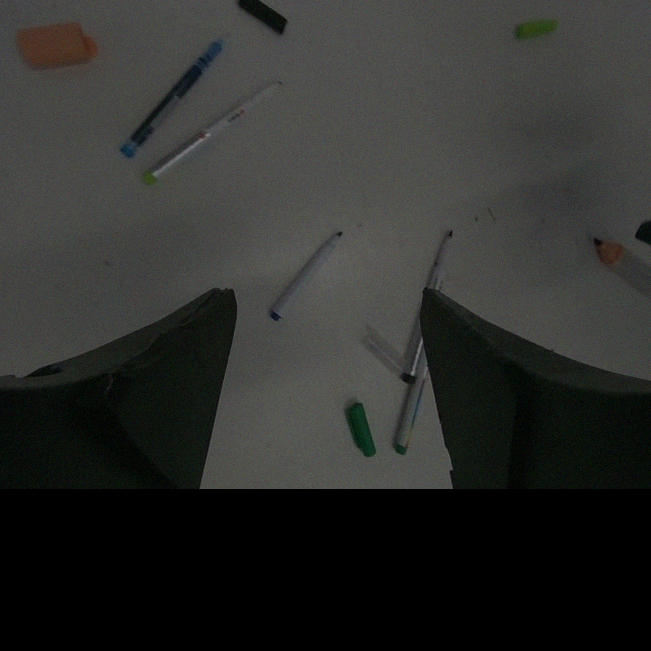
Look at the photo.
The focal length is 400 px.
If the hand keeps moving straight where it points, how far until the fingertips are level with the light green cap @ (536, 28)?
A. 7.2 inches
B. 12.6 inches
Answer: B
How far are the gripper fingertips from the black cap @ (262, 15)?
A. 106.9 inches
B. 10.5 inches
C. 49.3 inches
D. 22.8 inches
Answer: B
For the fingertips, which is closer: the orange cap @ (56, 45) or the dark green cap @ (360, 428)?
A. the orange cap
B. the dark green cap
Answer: B
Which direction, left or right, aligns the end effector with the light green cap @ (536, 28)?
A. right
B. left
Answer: A
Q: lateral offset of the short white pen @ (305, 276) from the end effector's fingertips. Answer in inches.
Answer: left: 0.7 inches
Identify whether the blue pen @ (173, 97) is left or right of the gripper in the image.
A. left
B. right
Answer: A
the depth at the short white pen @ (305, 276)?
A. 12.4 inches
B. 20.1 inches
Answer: A
